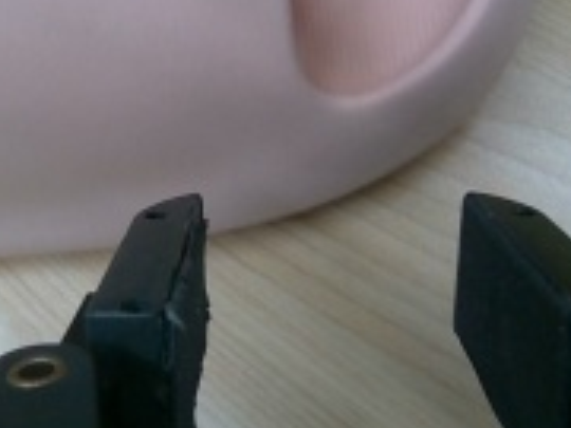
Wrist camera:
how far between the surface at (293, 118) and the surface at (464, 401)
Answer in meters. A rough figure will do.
~0.08 m

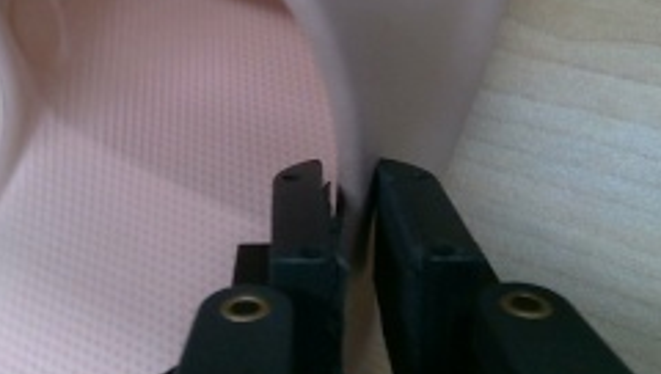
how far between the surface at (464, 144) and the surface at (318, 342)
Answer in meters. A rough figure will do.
~0.08 m

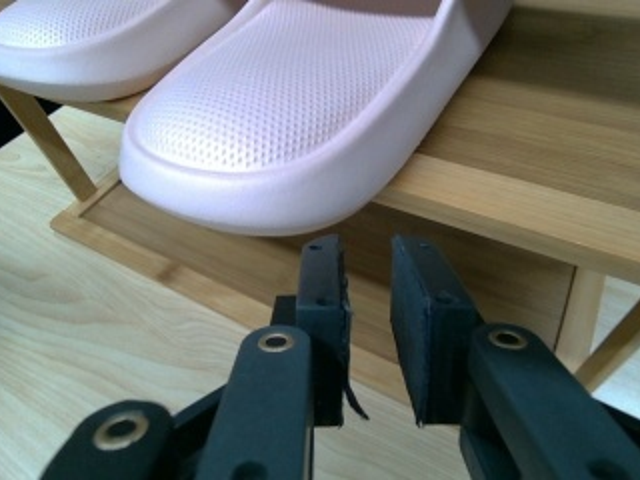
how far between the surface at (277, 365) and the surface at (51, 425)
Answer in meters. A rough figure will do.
~0.32 m

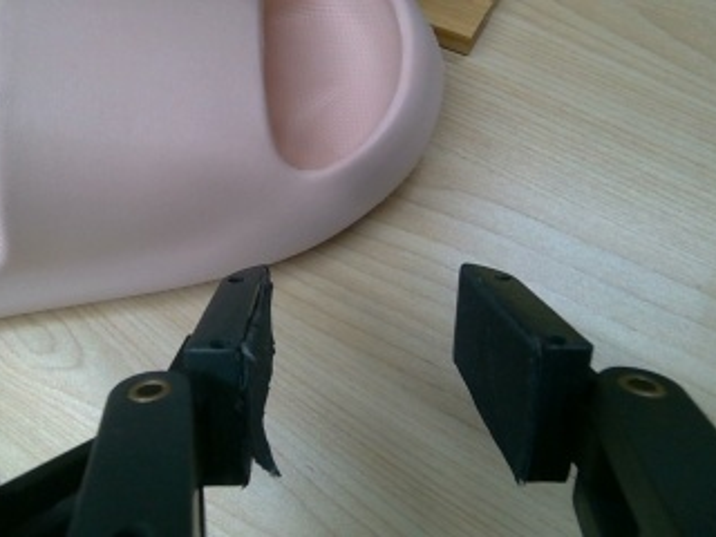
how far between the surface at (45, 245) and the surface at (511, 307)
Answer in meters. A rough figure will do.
~0.13 m

